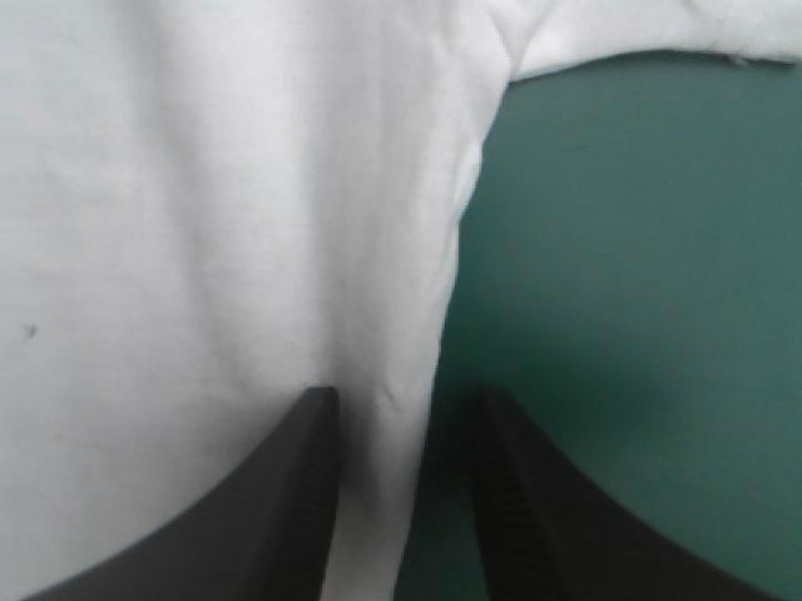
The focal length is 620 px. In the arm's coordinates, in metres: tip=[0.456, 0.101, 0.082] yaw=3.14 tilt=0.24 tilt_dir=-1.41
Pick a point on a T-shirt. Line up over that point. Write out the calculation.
T-shirt: pixel (238, 178)
Going straight down, the gripper lands at: (406, 434)
Gap right in the picture ≈ -0.032 m
Gap up in the picture ≈ 0.049 m
Picture right, in the arm's axes = (cos(yaw), sin(yaw)) = (cos(3.14), sin(3.14)) = (-1.000, 0.002)
Picture up, in the arm's axes = (-sin(yaw), cos(yaw)) = (-0.002, -1.000)
Move = gap right × picture right + gap up × picture up = -0.032 × (-1.000, 0.002) + 0.049 × (-0.002, -1.000) = (0.032, -0.049) m
Target = tip + move = (0.456, 0.101) + (0.032, -0.049) = (0.488, 0.052) m
Distance to move = √(0.032² + (-0.049)²) = 0.059 m
Lined up before moving (within 0.02 m)? 0.059 ≥ 0.02, so no
